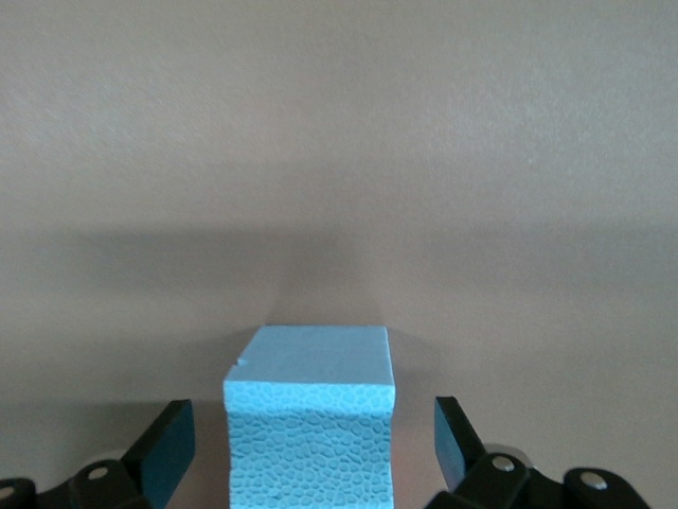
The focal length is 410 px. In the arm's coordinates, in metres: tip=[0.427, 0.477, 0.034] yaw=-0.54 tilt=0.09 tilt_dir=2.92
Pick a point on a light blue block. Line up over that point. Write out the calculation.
Light blue block: at (310, 425)
Going straight down, the gripper lands at: (314, 405)
Error right in the image ≈ 0.001 m
Error up in the image ≈ 0.005 m, after correcting for the viewing angle (in raw pixels, the point is below the landing spot)
Image right, in the arm's axes = (cos(yaw), sin(yaw)) = (cos(-0.54), sin(-0.54)) = (0.858, -0.514)
Image up, in the arm's axes = (-sin(yaw), cos(yaw)) = (0.514, 0.858)
Move = error right × image right + error up × image up = 0.001 × (0.858, -0.514) + 0.005 × (0.514, 0.858) = (0.003, 0.004) m
New position = tip + move = (0.427, 0.477) + (0.003, 0.004) = (0.430, 0.481) m
Length of the move = √(0.003² + 0.004²) = 0.005 m
Lined up to begin with (within 0.02 m)? 0.005 < 0.02, so yes
